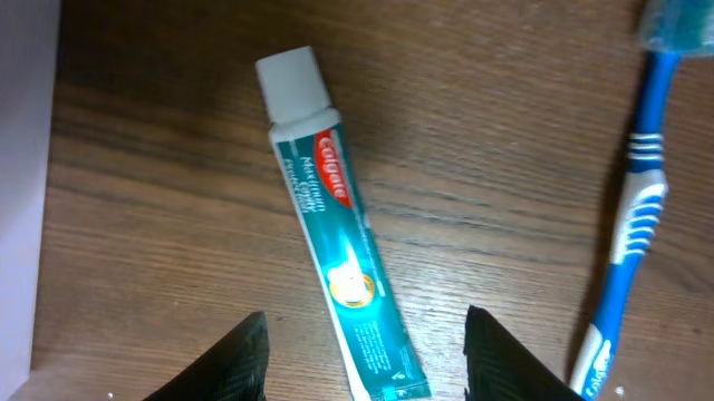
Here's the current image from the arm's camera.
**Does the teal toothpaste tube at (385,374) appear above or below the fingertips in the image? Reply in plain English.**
In the image, the teal toothpaste tube at (385,374) is below the fingertips.

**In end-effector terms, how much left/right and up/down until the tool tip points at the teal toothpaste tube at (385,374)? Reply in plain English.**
The offset is 12 mm right and 46 mm down.

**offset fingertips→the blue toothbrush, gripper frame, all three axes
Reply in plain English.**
Should be 102 mm right, 75 mm up and 55 mm forward.

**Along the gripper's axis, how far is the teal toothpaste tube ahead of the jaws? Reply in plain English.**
About 25 mm along the axis.

